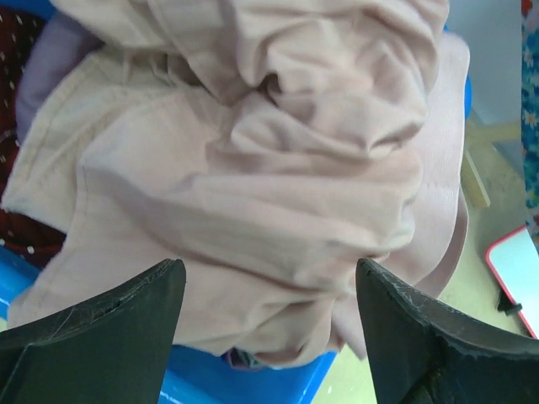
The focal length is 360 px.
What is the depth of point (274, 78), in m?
0.17
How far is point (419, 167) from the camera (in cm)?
16.9
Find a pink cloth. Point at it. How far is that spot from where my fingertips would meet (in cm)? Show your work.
Where the fingertips would meet: pixel (269, 267), depth: about 14.8 cm
Pink cloth: pixel (234, 151), depth: about 16.7 cm
Forward = object depth - fingertip depth = 16.7 - 14.8 = 1.9 cm
Right of the fingertips: about -1.7 cm
Down from the fingertips: about -5.0 cm
Distance = sqrt(forward^2 + right^2 + down^2) = sqrt(1.9^2 + (-1.7)^2 + (-5.0)^2) = 5.6 cm
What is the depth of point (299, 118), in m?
0.16
